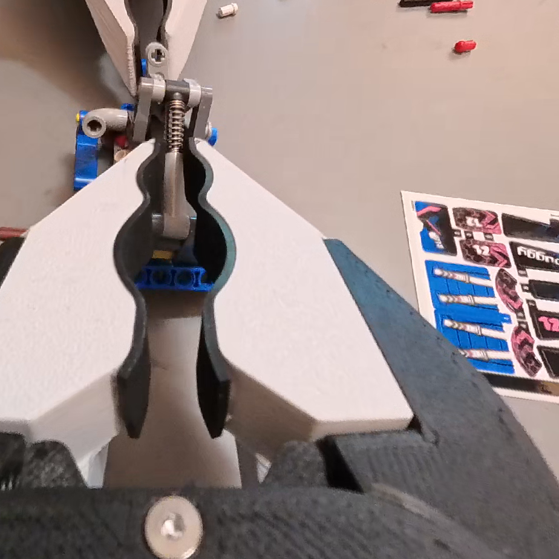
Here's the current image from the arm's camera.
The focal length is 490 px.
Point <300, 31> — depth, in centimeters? around 25.0 cm
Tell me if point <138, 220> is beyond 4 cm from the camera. yes
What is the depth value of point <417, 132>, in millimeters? around 238 mm
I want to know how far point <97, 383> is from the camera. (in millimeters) around 67 mm
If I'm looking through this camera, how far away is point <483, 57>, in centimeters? around 27.1 cm
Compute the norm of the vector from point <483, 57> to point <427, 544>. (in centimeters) around 27.3 cm
